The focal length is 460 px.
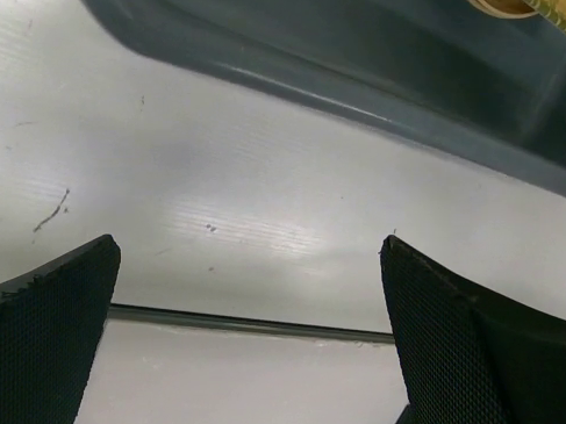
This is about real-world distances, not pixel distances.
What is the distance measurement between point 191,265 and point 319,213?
0.415 ft

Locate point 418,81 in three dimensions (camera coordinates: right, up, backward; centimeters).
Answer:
(12.3, 11.9, -41.4)

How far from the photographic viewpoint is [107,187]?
1.103 feet

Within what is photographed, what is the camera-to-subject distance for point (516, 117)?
48.4cm

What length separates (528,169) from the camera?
31.0 centimetres

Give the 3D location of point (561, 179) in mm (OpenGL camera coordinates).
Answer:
(199, 23, -330)

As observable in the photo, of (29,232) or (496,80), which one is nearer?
(29,232)

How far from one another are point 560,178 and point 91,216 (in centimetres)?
34.4

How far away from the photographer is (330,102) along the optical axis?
0.731 ft

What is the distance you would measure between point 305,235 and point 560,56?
0.328 m

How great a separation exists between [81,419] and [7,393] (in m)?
0.377

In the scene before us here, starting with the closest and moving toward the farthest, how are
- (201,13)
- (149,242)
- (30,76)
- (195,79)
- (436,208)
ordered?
(30,76), (201,13), (195,79), (149,242), (436,208)

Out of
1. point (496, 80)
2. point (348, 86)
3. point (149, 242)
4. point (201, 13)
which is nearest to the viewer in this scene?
point (348, 86)

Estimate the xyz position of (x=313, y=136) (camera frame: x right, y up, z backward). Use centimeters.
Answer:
(2.6, 6.5, -39.3)

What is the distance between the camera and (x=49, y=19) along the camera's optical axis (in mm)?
276

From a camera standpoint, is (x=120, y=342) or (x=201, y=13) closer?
(x=201, y=13)

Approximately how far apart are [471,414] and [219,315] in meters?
0.362

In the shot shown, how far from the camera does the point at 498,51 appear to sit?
439mm

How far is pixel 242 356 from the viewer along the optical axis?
1.487ft

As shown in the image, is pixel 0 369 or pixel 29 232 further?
pixel 29 232

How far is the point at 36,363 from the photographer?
9.6 centimetres

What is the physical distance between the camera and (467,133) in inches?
10.71

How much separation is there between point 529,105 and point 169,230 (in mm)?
393
